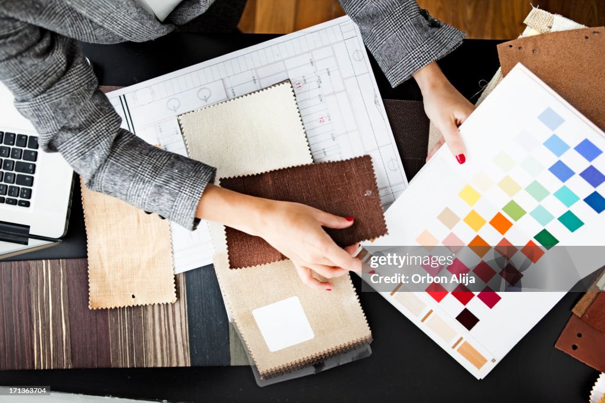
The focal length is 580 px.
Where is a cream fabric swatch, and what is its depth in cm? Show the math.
Location: (247, 137)
Edges: (205, 162), (297, 106)
Size in pixels = sqrt((297 - 205)^2 + (162 - 106)^2) = 108 px
True size ≈ 14.7 cm
Distance = focal length * true size / size in pixels = 580 * 14.7 / 108 = 78.9 cm
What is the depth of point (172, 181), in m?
0.68
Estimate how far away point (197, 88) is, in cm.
81.5
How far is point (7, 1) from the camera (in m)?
0.58
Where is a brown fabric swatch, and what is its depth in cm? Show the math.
Location: (315, 193)
Edges: (227, 227), (377, 187)
Size in pixels = sqrt((377 - 227)^2 + (227 - 187)^2) = 155 px
True size ≈ 20.2 cm
Distance = focal length * true size / size in pixels = 580 * 20.2 / 155 = 75.6 cm
